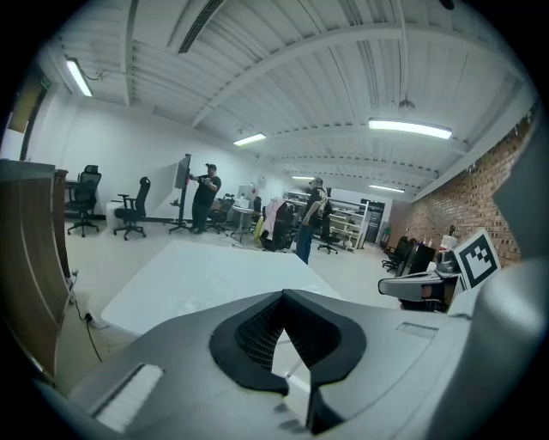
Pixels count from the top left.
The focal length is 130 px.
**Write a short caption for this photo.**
Gripper's fisheye view of a workshop office

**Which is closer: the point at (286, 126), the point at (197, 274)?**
The point at (197, 274)

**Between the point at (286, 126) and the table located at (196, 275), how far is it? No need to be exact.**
3.1 m

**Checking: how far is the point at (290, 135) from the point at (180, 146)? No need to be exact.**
2.8 m

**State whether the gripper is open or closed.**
Partly open, with the tips close together

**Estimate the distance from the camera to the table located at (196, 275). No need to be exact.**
0.4 m

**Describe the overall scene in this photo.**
A fisheye view shows a bright indoor workspace with white walls, a white ceiling with strip lights, and a brick wall on the right. Two people stand in the room among black office chairs, desks and shelves. A white tabletop and the gripper's dark fingers fill the foreground.

